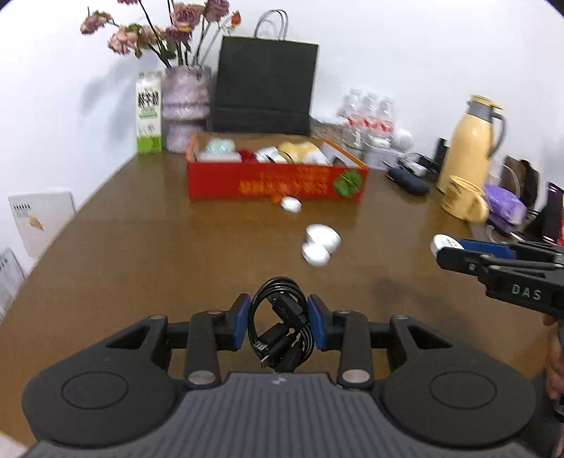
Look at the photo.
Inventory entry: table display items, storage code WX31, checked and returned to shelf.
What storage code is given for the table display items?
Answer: The storage code is WX31.
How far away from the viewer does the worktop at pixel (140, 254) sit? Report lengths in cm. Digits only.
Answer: 29.2
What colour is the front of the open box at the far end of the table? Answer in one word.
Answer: Red
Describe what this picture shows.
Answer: A gripper reaches over a brown table with a box of assorted items, flowers, a dark bag and other household things set out along its far side and right edge.
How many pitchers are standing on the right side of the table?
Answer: One pitcher
